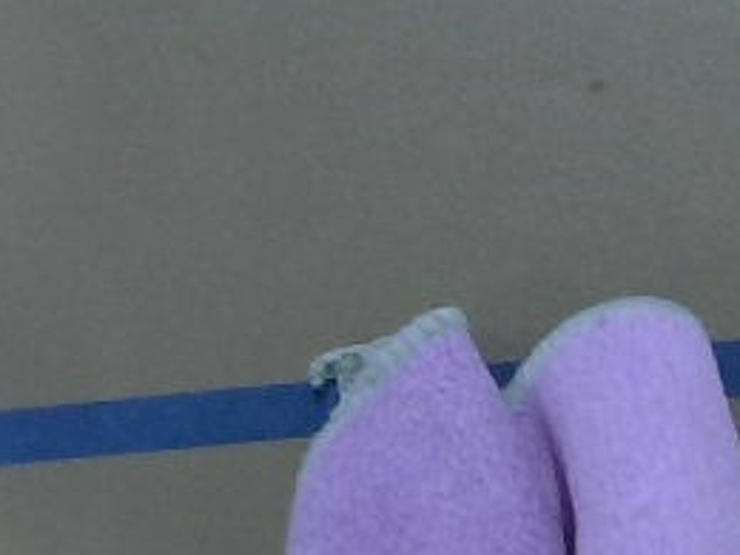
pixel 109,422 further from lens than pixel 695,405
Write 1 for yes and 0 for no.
1
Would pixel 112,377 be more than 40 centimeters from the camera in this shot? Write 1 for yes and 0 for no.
0
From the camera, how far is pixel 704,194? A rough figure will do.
23 centimeters
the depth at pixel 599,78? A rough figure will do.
23 centimeters
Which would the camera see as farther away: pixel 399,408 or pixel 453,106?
pixel 453,106
